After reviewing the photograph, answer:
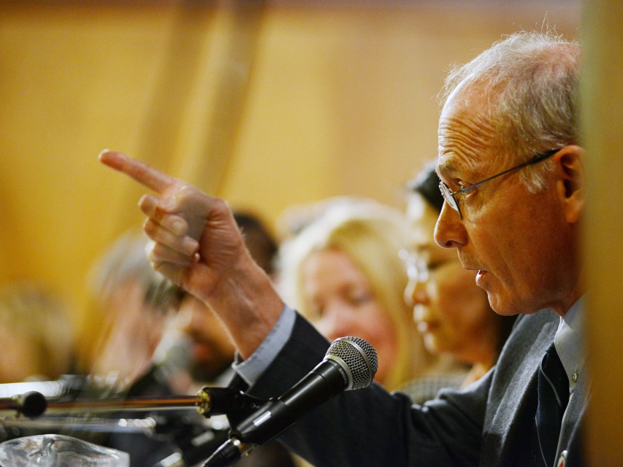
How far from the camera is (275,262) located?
5.74 meters

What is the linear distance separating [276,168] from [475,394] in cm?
708

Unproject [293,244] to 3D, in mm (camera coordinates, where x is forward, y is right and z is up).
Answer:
(5192, -59, -38)

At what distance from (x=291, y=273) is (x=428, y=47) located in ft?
14.2

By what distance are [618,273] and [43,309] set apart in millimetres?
6443

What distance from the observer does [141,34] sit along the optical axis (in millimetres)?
9686

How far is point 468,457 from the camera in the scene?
269 centimetres

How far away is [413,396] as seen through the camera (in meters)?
4.16

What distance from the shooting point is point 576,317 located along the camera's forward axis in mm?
2267

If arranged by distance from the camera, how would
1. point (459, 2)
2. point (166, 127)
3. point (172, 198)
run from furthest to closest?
point (459, 2) → point (166, 127) → point (172, 198)

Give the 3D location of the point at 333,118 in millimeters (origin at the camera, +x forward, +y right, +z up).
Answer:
(9562, 135, 711)

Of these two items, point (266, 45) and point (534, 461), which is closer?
point (534, 461)

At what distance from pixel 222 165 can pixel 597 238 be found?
1.76m

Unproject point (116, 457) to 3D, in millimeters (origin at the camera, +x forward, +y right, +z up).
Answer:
(2277, -287, -329)

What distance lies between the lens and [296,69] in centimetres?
967

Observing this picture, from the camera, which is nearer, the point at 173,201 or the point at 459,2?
the point at 173,201

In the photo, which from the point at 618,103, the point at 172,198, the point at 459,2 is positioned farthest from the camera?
the point at 459,2

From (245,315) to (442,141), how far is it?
0.55 metres

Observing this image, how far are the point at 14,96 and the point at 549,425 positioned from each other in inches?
316

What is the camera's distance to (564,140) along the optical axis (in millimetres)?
2170

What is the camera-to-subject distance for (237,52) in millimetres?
3018

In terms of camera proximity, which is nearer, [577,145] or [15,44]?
[577,145]

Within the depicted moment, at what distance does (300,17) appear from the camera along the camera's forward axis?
31.2 ft
